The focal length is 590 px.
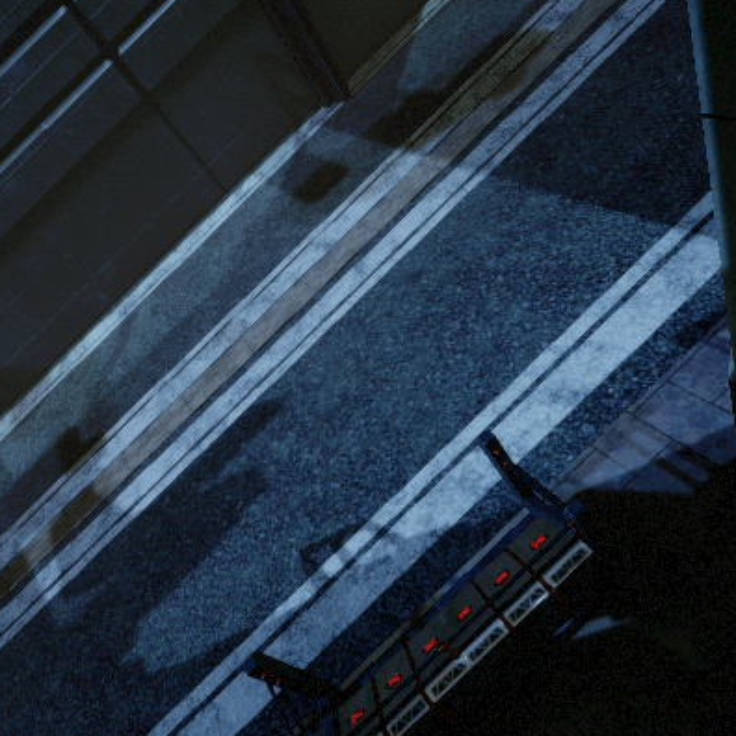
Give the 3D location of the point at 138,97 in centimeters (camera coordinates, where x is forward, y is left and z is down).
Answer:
(1083, 410, -475)

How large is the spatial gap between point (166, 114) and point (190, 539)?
27.1ft

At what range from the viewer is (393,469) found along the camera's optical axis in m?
6.06

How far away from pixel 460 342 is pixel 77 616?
5830mm

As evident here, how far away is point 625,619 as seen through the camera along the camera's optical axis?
4.21 meters

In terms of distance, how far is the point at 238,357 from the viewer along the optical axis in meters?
8.70

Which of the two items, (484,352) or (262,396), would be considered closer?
(484,352)

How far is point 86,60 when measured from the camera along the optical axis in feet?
33.5

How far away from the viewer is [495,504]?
5257 mm

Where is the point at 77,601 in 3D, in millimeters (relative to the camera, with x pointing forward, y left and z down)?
(7306, 3780, 3046)

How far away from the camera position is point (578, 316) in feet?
19.9

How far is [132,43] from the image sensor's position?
10473 millimetres

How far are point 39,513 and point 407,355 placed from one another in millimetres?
6490

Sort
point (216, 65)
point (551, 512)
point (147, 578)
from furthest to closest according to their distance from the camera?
1. point (216, 65)
2. point (147, 578)
3. point (551, 512)

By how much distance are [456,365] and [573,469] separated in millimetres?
1834

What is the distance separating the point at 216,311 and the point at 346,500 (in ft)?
16.4

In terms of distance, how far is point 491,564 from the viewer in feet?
15.0

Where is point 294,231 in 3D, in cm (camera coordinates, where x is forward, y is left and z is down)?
(1013, 125, -223)

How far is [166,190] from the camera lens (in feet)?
39.1

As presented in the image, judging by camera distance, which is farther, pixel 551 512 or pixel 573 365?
pixel 573 365

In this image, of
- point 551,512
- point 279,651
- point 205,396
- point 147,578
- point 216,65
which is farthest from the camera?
point 216,65

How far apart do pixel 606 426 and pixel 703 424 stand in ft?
2.33

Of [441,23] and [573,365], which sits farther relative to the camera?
[441,23]
